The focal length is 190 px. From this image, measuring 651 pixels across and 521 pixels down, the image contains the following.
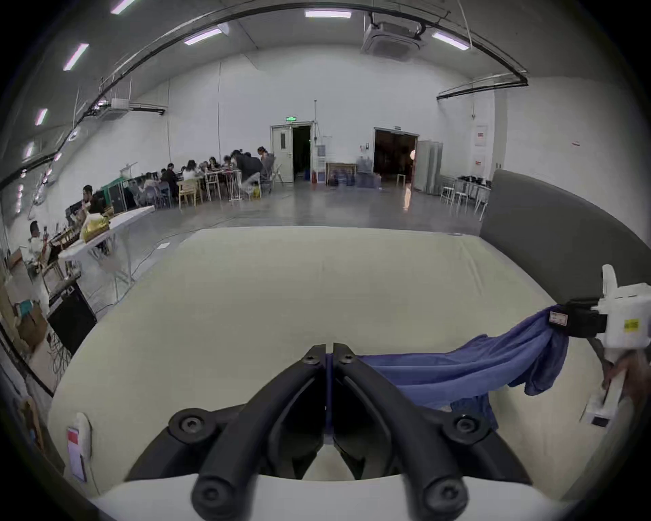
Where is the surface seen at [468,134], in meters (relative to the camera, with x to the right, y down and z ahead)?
(5.663, -5.023, 5.183)

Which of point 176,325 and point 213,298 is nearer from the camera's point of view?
point 176,325

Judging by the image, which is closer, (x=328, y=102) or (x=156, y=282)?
(x=156, y=282)

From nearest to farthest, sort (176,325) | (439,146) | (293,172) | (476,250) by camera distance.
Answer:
(176,325), (476,250), (439,146), (293,172)

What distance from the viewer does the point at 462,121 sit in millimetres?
4944

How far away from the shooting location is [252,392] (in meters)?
0.316

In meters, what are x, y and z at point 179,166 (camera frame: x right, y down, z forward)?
(-5.778, -3.771, 5.610)

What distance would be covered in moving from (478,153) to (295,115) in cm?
689.4

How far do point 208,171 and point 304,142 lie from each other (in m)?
3.372

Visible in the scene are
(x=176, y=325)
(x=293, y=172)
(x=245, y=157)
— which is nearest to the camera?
(x=176, y=325)

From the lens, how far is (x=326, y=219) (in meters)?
2.940

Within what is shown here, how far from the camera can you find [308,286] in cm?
63.1

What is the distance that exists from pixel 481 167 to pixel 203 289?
8.615m

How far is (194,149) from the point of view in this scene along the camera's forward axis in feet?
17.650

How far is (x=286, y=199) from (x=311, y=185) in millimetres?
2118

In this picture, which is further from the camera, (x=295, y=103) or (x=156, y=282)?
(x=295, y=103)

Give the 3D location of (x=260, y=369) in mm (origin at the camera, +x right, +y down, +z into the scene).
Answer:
(-143, 238, 368)

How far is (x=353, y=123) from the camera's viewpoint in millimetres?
5357

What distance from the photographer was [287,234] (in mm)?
1017

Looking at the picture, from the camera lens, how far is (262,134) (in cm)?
545.1

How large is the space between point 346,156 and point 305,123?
1.796m

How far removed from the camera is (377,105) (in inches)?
196.44

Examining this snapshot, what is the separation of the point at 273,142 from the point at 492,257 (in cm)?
688.3
